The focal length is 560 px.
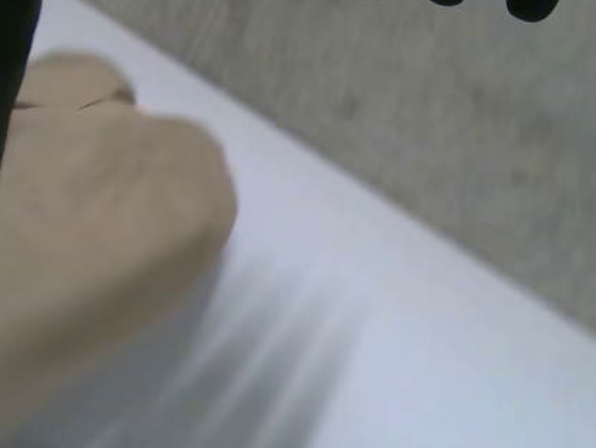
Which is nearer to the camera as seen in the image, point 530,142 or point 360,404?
point 360,404

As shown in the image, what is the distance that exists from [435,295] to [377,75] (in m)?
0.256

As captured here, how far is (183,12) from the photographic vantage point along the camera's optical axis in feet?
2.239

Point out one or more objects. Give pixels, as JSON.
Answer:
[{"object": "tan cloth", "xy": [9, 282]}]

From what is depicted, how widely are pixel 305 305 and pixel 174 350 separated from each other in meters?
0.121

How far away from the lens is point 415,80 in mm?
619

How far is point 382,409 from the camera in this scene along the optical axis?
1.197ft

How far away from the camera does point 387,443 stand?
0.342 meters

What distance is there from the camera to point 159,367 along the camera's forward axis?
30.8 cm

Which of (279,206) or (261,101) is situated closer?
(279,206)

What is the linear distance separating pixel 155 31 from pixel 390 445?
578mm

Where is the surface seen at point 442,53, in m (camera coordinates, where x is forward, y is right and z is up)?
(0.601, 0.156, 0.185)

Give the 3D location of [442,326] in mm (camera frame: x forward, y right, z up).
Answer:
(495, 124, -88)

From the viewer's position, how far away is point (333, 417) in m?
0.337

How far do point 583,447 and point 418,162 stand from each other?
1.070 feet

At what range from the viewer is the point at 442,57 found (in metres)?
0.602

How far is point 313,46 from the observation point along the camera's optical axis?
25.34 inches
